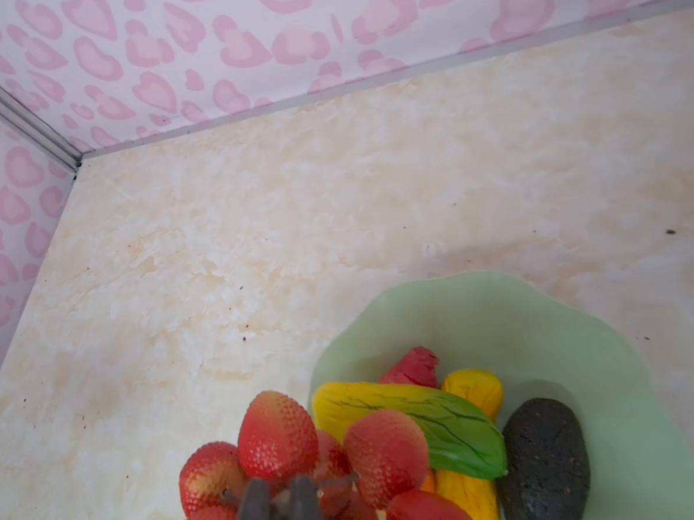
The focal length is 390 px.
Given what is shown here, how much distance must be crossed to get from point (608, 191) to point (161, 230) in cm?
50.9

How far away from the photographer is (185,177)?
0.566m

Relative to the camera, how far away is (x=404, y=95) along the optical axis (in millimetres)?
490

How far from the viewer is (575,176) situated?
389 mm

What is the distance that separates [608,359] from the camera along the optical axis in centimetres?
26.9

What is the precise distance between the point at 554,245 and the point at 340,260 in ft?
0.616

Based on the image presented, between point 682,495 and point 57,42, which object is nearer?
point 682,495

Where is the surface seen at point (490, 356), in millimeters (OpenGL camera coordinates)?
(105, -70, -325)

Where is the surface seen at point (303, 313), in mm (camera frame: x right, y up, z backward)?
(-50, -54, -413)

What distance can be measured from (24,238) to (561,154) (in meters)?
0.840

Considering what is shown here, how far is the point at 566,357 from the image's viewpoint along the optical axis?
28.7 centimetres

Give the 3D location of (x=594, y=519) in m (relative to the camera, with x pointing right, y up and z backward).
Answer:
(0.145, -0.147, -0.265)

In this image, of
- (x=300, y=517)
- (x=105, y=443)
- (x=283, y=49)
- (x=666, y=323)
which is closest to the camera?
(x=300, y=517)

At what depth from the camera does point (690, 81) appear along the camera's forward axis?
394 mm

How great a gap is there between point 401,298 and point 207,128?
1.422 ft

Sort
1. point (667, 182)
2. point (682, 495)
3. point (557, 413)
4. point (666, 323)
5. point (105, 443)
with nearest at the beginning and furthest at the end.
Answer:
point (682, 495)
point (557, 413)
point (666, 323)
point (667, 182)
point (105, 443)

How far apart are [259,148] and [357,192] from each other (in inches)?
6.76

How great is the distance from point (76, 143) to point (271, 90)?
0.452 meters

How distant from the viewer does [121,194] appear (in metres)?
0.606

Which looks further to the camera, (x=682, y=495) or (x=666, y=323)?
(x=666, y=323)

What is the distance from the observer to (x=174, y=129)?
25.59 inches

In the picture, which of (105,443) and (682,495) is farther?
(105,443)

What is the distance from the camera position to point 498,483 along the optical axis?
0.276 meters
